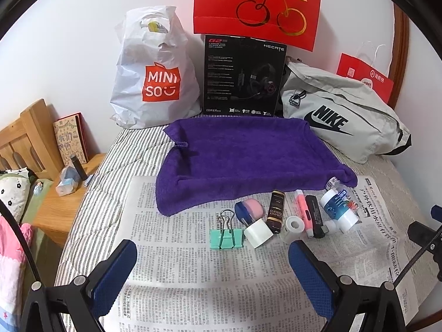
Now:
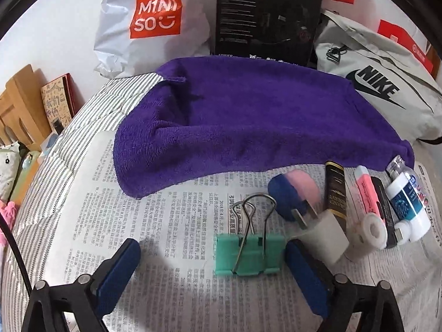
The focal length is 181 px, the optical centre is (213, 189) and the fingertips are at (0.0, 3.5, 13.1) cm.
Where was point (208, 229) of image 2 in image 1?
[206, 229]
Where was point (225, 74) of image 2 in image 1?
[212, 132]
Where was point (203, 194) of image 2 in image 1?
[202, 213]
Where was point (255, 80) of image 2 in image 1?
[233, 134]
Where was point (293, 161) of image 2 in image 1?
[251, 193]
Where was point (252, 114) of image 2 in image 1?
[229, 164]
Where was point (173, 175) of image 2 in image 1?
[187, 204]
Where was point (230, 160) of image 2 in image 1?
[215, 195]
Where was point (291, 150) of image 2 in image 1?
[248, 188]
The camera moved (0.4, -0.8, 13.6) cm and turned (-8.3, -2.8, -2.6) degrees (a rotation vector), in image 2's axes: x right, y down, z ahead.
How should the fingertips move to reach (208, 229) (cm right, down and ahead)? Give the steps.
Match in image 1: (206, 229)
Lens distortion: small
With the camera's turn undone = (206, 229) rotated by (8.3, 2.8, 2.6) degrees = (214, 202)
Parallax in y = 202 − 229 = -27 px
Pixels from centre = 202 − 189 = 13 px
Depth = (focal length × move down − pixels from centre × move ahead) / parallax = (181 × (-0.8) − 13 × 13.6) / (-27) = (-144.8 − 176.8) / (-27) = -321.6 / (-27) = 11.9 cm
Right of the camera = (x − centre x) × depth / focal length = (208 − 213) × 11.9 / 181 = -0.3 cm
Down from the camera = (y − centre y) × depth / focal length = (229 − 189) × 11.9 / 181 = 2.6 cm
From the fingertips = (right, down, depth) − fingertips = (-0.3, 2.6, 11.9) − (0.0, 3.5, 13.1) = (-0.3, -0.9, -1.2) cm
If I closed now, would that point be between the fingertips? maybe
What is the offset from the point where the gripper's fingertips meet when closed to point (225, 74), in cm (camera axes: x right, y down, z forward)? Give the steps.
Match in image 1: (212, 132)
Lens distortion: too large to triangulate
Estimated depth ≈ 24.8 cm
Right of the camera ≈ 2.0 cm
Down from the camera ≈ -18.4 cm
From the fingertips = (right, down, depth) − fingertips = (2.0, -18.4, 24.8) − (0.0, 3.5, 13.1) = (2.0, -21.9, 11.7) cm
If I closed now, would that point be between the fingertips? no
